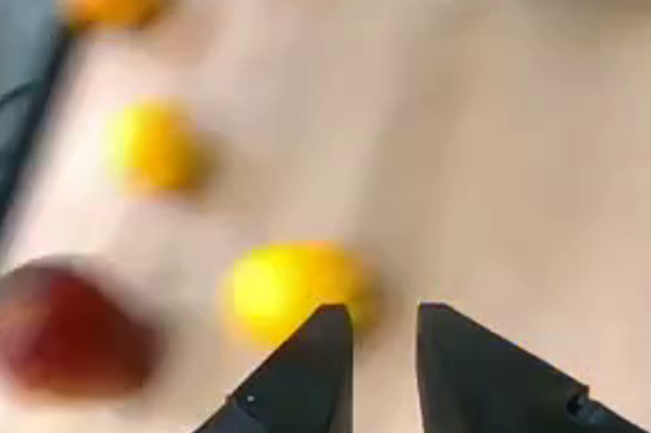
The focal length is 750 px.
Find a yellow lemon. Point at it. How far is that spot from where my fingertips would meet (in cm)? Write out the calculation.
Where the fingertips would meet: at (382, 350), depth ≈ 11.0 cm
Yellow lemon: at (299, 278), depth ≈ 33.1 cm
Ahead = object depth - fingertip depth = 33.1 - 11.0 = 22.1 cm
Right of the fingertips ≈ -1.6 cm
Down from the fingertips ≈ 0.6 cm
Total distance = sqrt(ahead^2 + right^2 + down^2) = sqrt(22.1^2 + (-1.6)^2 + 0.6^2) = 22.2 cm
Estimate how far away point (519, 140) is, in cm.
34.3
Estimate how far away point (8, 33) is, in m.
2.666
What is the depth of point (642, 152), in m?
0.309
